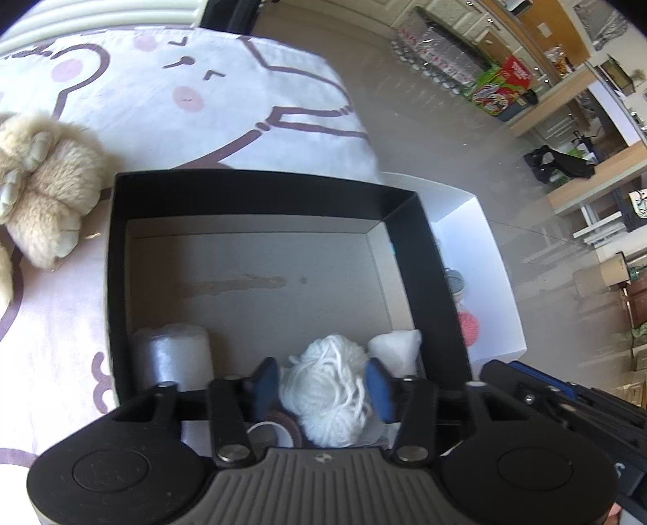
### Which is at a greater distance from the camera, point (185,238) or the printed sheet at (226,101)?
The printed sheet at (226,101).

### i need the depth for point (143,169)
7.4 in.

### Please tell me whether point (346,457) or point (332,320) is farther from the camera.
Point (332,320).

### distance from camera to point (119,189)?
4.6 in.

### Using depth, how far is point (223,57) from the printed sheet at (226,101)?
3.7 in.

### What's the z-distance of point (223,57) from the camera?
10.3 in.

